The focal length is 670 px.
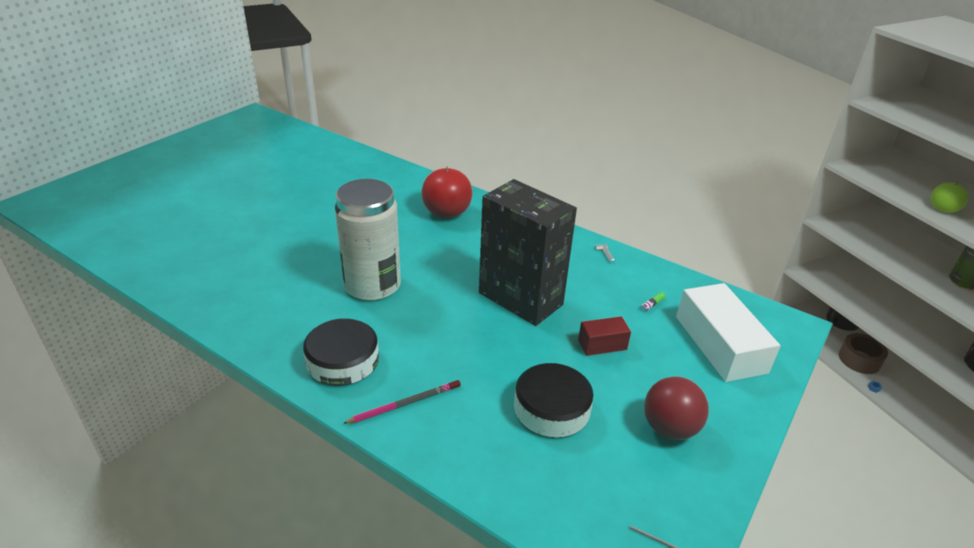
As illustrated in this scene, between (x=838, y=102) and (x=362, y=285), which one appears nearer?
(x=362, y=285)

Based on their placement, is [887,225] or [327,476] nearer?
[327,476]

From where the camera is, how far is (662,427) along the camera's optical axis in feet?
2.271

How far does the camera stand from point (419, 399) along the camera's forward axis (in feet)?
2.454

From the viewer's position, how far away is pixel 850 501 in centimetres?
140.8

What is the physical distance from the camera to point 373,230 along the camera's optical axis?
2.677 feet

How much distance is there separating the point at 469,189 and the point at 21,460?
115.4 cm

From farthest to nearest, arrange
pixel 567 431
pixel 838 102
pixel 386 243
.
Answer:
pixel 838 102 → pixel 386 243 → pixel 567 431

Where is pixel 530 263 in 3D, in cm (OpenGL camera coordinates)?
(5.3, 1.2, -81.1)

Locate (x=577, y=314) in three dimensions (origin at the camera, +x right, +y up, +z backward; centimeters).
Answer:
(12.0, -5.4, -88.1)

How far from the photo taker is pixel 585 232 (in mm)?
1038

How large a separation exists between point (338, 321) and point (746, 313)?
1.626 feet

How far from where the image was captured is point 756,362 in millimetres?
785

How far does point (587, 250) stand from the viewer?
3.283ft

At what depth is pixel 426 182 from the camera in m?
1.023

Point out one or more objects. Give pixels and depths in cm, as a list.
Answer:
- can [341,352]: 75.9 cm
- box [525,250]: 80.7 cm

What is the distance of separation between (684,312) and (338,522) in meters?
0.843

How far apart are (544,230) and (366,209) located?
8.43 inches
